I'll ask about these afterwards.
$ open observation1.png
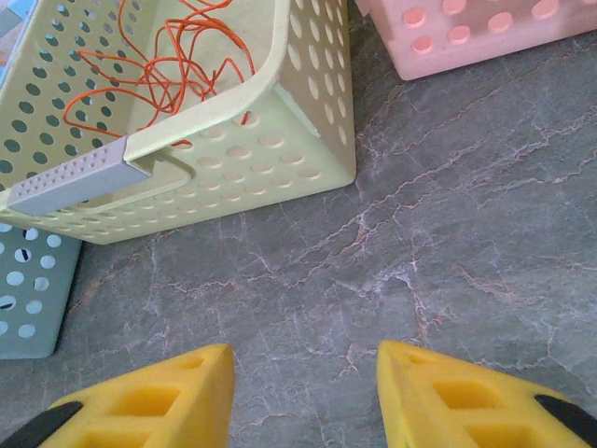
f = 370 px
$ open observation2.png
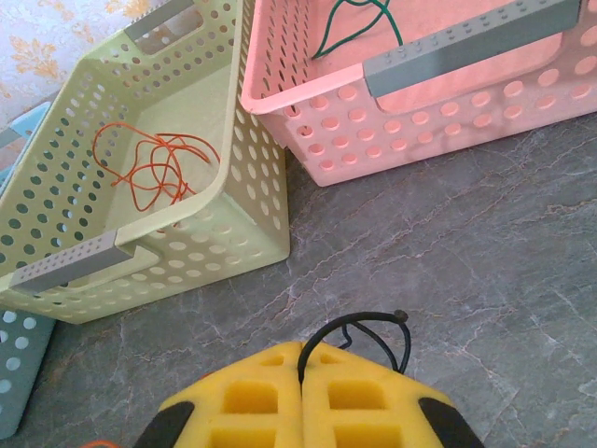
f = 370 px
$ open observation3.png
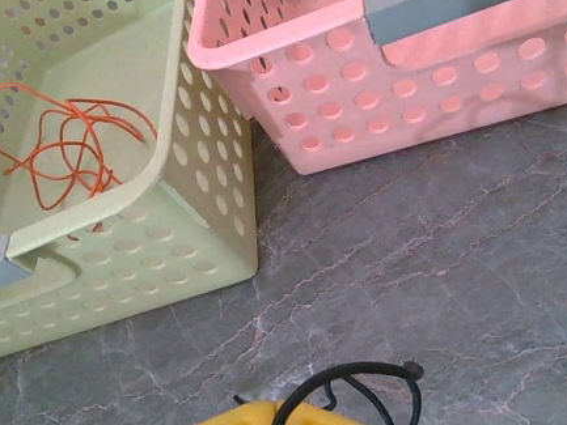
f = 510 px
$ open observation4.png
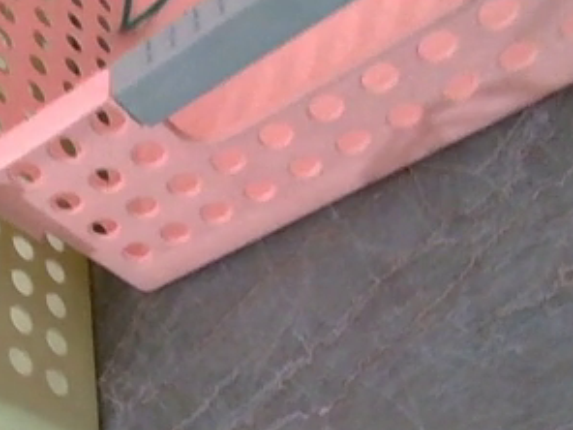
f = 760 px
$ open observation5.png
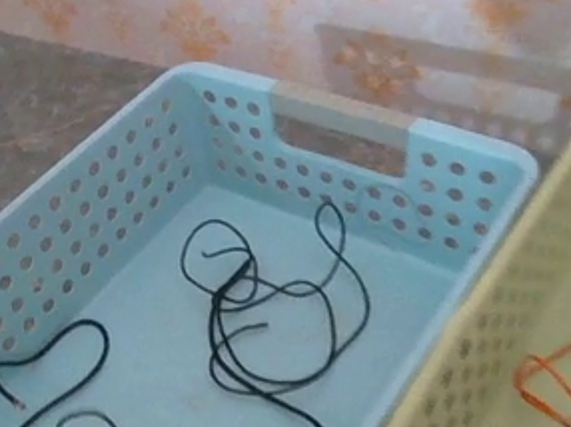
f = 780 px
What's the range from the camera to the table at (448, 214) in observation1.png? Roughly 14.7 cm
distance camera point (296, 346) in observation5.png Roughly 38.8 cm
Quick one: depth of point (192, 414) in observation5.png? Roughly 36.6 cm
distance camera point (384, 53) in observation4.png Roughly 18.4 cm
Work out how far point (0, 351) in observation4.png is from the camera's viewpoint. Roughly 20.1 cm
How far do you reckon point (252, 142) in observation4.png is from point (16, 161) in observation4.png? Roughly 6.0 cm
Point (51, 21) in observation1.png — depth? Roughly 25.6 cm
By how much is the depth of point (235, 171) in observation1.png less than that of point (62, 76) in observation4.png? 11.6 cm
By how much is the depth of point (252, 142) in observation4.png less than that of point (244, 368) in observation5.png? 18.2 cm
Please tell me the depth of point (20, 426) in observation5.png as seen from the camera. Roughly 36.6 cm
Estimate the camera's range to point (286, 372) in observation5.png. Roughly 37.8 cm
